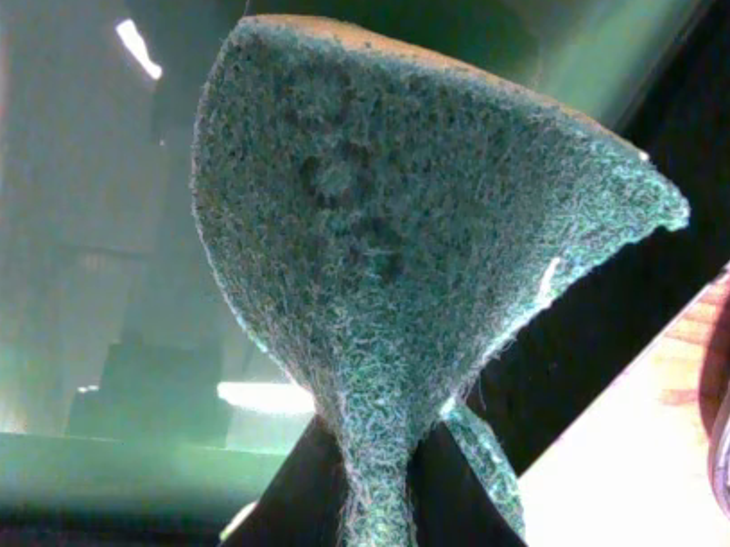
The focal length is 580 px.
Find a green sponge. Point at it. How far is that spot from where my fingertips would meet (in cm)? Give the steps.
Where the fingertips would meet: at (370, 430), depth ~ 9.5 cm
Green sponge: at (413, 196), depth ~ 7.3 cm
Forward = object depth - fingertip depth = 7.3 - 9.5 = -2.2 cm
Right of the fingertips ~ 0.6 cm
Down from the fingertips ~ -3.7 cm
Straight-line distance = sqrt(forward**2 + right**2 + down**2) = sqrt((-2.2)**2 + 0.6**2 + (-3.7)**2) = 4.3 cm
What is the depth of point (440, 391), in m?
0.08
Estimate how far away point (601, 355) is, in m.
0.11
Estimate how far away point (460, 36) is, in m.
0.10
